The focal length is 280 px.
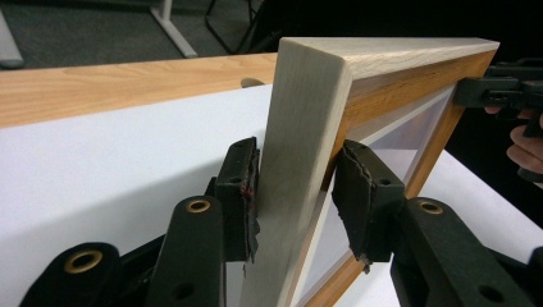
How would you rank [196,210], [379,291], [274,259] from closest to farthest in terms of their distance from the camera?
[196,210], [274,259], [379,291]

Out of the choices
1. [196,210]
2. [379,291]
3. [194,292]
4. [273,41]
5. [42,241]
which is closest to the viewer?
[194,292]

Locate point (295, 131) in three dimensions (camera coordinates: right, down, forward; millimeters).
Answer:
(7, -7, 83)

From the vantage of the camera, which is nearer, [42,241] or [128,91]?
[42,241]

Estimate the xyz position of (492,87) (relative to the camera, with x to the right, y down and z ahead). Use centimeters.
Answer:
(17.9, -5.4, 22.3)

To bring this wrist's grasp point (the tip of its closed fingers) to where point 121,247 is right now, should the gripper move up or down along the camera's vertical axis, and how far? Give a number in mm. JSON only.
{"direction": "down", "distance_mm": 59}

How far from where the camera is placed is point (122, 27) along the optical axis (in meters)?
1.48

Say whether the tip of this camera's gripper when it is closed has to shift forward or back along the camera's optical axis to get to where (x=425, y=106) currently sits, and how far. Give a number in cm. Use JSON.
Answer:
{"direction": "forward", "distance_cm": 7.9}

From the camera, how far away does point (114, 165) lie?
0.24m

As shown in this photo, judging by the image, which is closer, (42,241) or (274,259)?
(274,259)

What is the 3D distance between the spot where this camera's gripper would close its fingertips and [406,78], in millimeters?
75

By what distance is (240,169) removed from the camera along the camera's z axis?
87 mm

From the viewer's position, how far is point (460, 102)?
23.2 centimetres

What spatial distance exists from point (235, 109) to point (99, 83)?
0.518 feet

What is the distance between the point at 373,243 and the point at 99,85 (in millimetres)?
345

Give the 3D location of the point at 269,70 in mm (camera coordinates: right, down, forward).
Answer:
(-4, -148, 495)

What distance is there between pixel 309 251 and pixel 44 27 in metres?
1.66

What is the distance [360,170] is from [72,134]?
25.6 cm

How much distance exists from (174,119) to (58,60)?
1.21 m

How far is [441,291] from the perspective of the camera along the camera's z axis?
5.0 cm

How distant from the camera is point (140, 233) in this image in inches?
8.15

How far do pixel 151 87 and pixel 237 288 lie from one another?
264 millimetres

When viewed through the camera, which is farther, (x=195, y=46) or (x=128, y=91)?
(x=195, y=46)

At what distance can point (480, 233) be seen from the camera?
0.38m

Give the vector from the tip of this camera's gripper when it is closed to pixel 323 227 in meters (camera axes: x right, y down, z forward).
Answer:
(0.013, 0.024, 0.007)

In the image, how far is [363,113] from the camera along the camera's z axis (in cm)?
10.4

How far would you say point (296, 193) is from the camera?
8.9 centimetres
